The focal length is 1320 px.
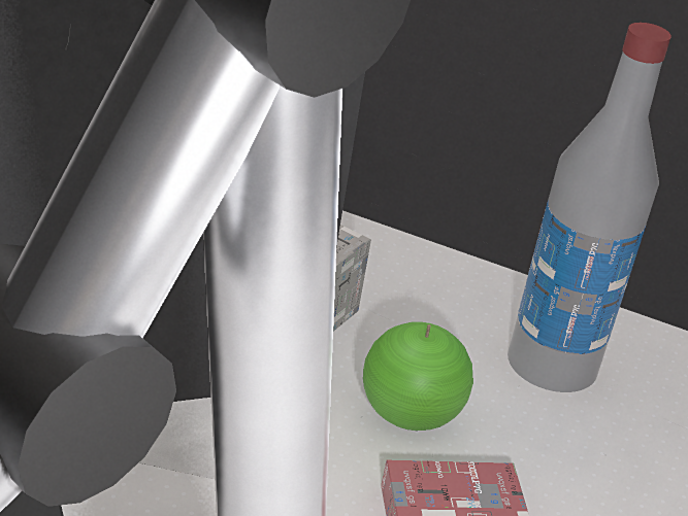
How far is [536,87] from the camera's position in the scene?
9.635 feet

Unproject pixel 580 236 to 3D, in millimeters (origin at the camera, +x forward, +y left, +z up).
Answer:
(981, -175, 16)

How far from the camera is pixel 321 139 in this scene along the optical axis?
0.44 meters

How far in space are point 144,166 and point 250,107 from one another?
37mm

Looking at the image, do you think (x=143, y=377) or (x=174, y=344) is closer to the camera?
(x=143, y=377)

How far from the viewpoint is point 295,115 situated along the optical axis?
0.42 metres

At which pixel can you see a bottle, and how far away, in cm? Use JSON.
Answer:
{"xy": [592, 229], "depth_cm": 97.4}

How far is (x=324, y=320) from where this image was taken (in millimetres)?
495

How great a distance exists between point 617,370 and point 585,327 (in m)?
0.09

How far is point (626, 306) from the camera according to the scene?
2285 millimetres

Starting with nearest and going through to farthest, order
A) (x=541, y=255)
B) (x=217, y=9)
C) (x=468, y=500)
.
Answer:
(x=217, y=9) < (x=468, y=500) < (x=541, y=255)

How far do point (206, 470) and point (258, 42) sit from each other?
0.60 m

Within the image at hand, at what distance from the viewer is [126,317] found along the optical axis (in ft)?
1.41

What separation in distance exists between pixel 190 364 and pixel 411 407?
192 millimetres

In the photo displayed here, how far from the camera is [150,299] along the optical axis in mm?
432

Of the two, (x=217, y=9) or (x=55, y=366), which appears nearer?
(x=217, y=9)

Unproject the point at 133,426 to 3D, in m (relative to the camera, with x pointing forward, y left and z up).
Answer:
(0.450, 0.072, -0.058)

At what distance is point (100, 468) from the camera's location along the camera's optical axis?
44.9 cm
